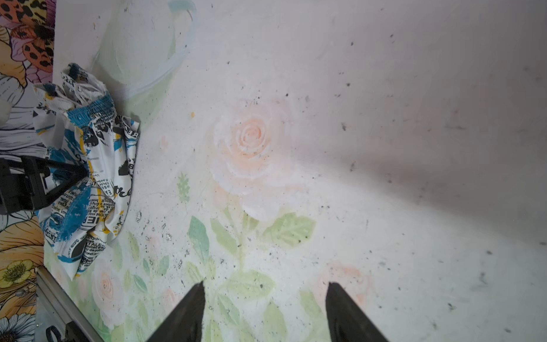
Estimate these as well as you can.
From this vantage point, how far off is the surface at [486, 174]?
Options: 20.9 cm | 12.6 cm | 34.5 cm
Answer: 12.6 cm
Estimate the distance from the camera to the surface at [458, 174].
Options: 13.2 cm | 1.4 cm | 6.3 cm | 3.0 cm
Answer: 13.2 cm
Could you estimate how far the surface at [387, 316] is from the camera?
Options: 8.5 cm | 14.6 cm
Answer: 14.6 cm
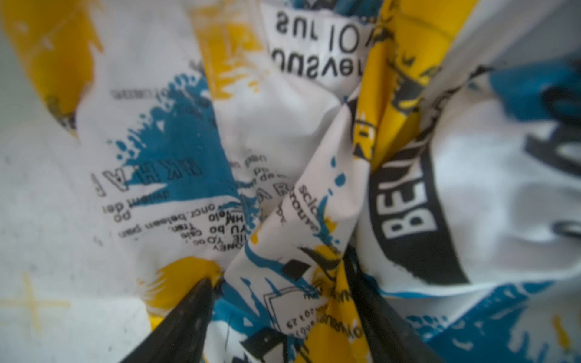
From this vantage point, how far off is the surface at [406, 168]?
Options: 6.5 cm | 3.8 cm
Answer: 6.5 cm
Estimate the distance from the camera to the surface at [486, 27].
Options: 2.8 cm | 6.0 cm
Answer: 6.0 cm
Could you estimate how far the surface at [237, 218] is from the camera?
Options: 16.5 cm | 9.0 cm
Answer: 9.0 cm
